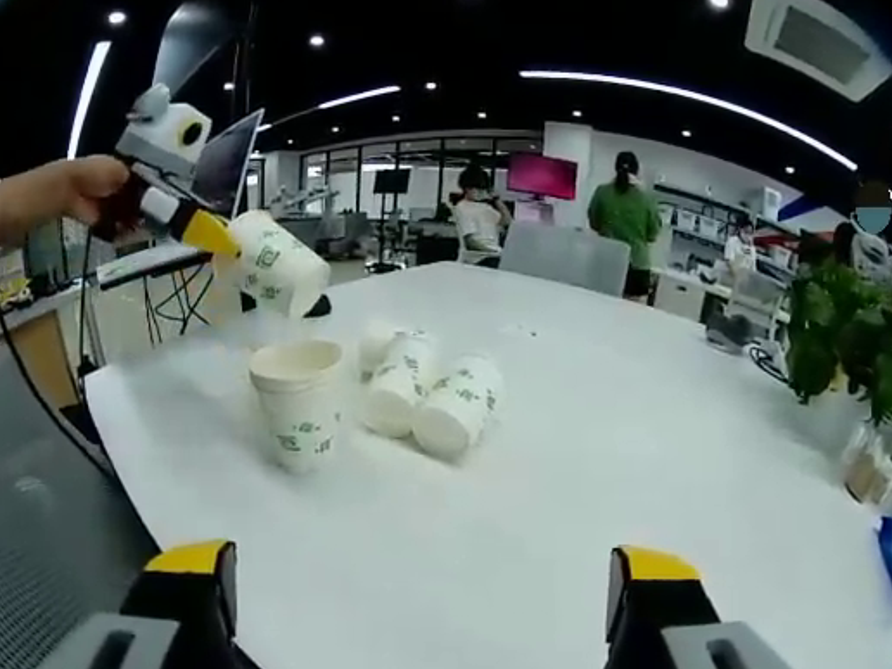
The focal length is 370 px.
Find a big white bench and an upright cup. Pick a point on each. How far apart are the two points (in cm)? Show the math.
Big white bench: at (592, 500), depth ~ 26.3 cm
Upright cup: at (296, 401), depth ~ 24.4 cm
Difference in the image plane ~ 24.3 cm
Depth difference = 26.3 - 24.4 = 1.9 cm
Total distance = sqrt(difference in the image plane**2 + depth difference**2) = sqrt(24.3**2 + 1.9**2) = 24.4 cm
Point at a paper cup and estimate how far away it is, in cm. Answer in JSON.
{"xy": [277, 263], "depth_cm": 25.2}
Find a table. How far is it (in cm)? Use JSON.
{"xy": [592, 446], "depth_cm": 33.0}
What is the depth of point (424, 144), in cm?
494.0
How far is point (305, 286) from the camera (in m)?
0.264
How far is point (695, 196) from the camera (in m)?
3.415
